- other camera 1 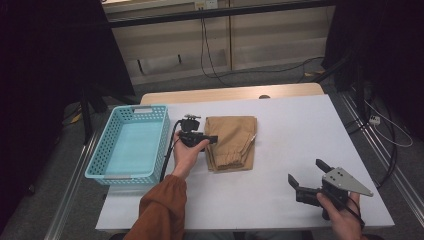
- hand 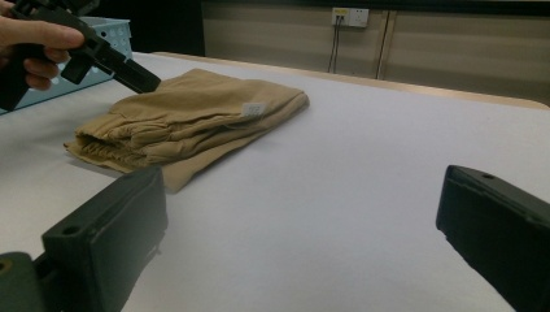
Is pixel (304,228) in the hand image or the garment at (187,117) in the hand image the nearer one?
For pixel (304,228) in the hand image versus the garment at (187,117) in the hand image, closer to the camera is pixel (304,228) in the hand image.
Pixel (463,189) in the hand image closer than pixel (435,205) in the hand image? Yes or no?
yes
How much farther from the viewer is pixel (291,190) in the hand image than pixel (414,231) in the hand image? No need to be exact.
Measured from the camera, pixel (291,190) in the hand image sits behind pixel (414,231) in the hand image by 4 centimetres.
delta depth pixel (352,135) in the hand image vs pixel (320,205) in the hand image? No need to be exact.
Relative to the camera, pixel (352,135) in the hand image is deeper than pixel (320,205) in the hand image by 9 centimetres.
